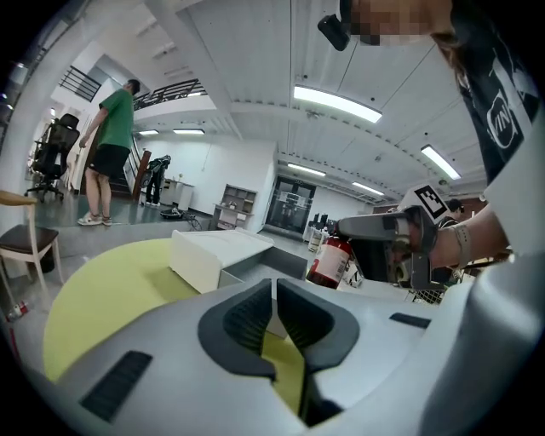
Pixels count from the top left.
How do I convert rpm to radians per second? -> Multiply the rpm by 2π/60, which is about 0.1047.
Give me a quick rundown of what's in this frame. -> It's a fisheye view of a large indoor space with a high white ceiling and long strip lights. A white box sits on a yellow-green round surface, and on the right someone works a gripper device that has a red and white item at its jaws. In the background there are chairs, shelving and a person standing on the left.
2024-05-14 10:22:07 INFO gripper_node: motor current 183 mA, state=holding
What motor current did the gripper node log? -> It logged a motor current of 183 mA.
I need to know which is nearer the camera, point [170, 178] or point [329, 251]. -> point [329, 251]
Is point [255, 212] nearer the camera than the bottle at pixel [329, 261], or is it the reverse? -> the bottle at pixel [329, 261]
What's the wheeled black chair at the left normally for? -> It's for sitting on, usually at a desk.
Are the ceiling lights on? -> Yes, they're lit.
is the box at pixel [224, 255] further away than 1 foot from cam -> no
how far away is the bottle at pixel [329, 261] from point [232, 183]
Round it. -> 12 feet
